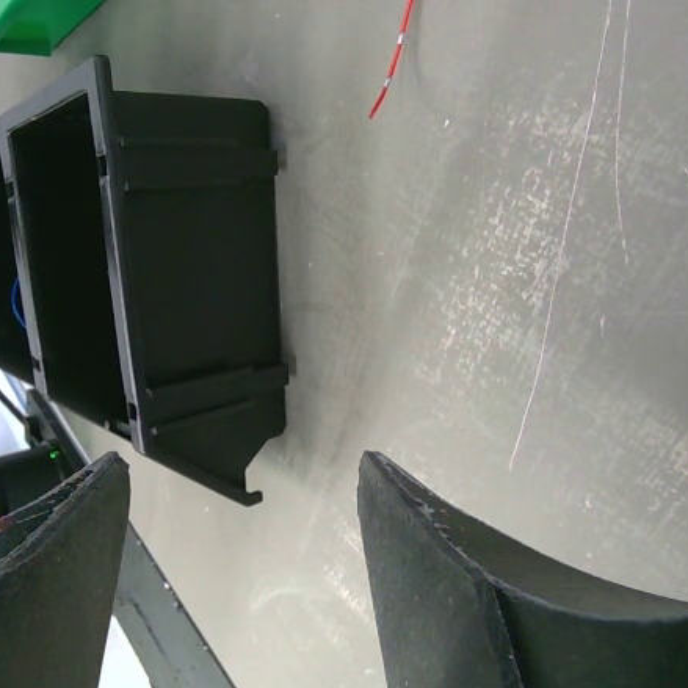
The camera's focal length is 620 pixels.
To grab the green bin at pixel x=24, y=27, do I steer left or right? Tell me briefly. Easy: left.
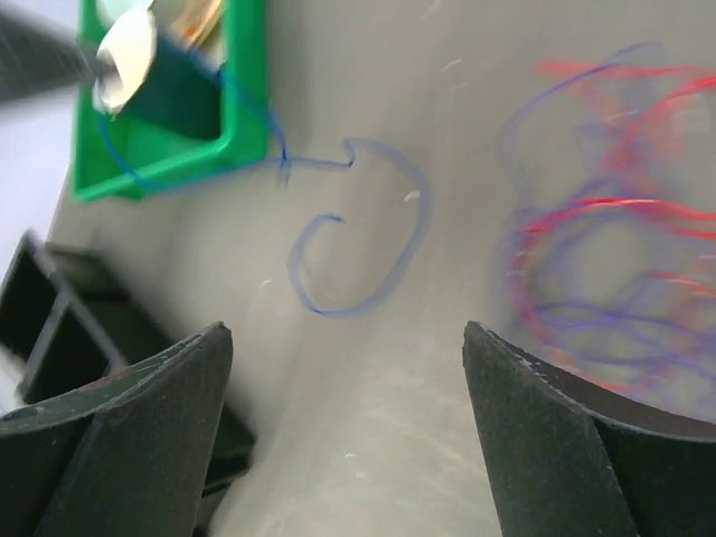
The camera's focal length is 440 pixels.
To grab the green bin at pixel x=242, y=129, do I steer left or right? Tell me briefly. Easy: left.
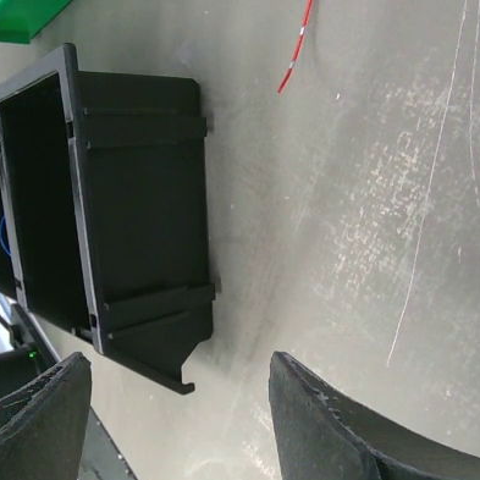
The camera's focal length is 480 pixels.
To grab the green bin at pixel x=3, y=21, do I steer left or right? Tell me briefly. Easy: left.
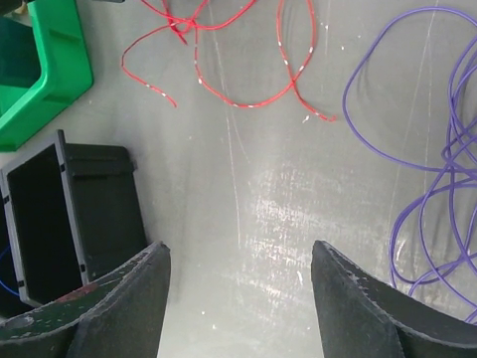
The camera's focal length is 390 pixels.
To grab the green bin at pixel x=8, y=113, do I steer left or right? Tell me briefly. Easy: left.
